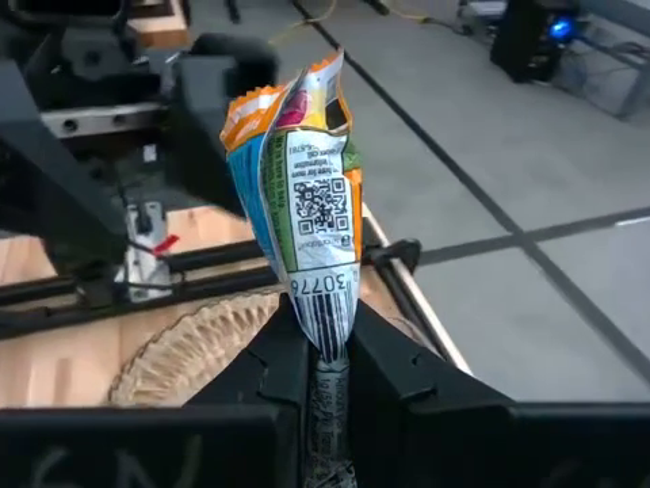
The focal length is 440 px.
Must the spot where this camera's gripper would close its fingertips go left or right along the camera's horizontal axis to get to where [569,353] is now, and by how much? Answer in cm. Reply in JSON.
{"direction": "right", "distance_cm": 84.3}

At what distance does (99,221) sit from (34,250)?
595 millimetres

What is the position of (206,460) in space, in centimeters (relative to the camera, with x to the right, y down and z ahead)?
(-1.0, 1.8, 3.6)

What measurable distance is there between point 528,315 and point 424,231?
1.807 feet

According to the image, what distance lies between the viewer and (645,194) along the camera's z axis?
7.827 feet

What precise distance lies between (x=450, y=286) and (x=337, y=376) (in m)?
1.769

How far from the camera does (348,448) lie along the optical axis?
0.090 m

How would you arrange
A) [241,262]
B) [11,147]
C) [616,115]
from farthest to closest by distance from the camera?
1. [616,115]
2. [241,262]
3. [11,147]

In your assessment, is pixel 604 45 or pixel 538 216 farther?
pixel 604 45

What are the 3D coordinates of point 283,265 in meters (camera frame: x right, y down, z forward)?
(-0.008, 0.004, 0.085)

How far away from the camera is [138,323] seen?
536mm

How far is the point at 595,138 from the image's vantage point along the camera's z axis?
110.06 inches

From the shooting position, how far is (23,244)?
23.95 inches

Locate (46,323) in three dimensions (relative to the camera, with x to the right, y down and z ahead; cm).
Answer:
(-33.9, 9.7, 51.0)

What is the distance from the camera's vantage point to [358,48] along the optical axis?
12.087ft

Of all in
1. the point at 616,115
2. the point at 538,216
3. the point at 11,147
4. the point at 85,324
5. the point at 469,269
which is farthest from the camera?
the point at 616,115

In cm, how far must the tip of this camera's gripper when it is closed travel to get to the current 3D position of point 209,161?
9.4

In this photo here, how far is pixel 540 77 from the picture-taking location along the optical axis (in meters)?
3.351

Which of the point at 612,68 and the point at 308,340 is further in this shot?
the point at 612,68

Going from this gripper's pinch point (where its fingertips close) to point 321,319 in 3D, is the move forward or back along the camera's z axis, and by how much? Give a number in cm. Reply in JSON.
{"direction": "back", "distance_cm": 2.5}

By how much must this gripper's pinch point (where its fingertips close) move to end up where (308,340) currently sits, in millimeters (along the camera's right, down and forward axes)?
(-4, 1, -26)

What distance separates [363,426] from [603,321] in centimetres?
196.0

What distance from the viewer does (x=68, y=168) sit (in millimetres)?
127

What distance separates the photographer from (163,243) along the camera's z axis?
0.570 meters

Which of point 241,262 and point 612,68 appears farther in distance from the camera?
point 612,68

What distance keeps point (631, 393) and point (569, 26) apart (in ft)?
8.588

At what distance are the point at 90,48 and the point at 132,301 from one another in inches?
16.65
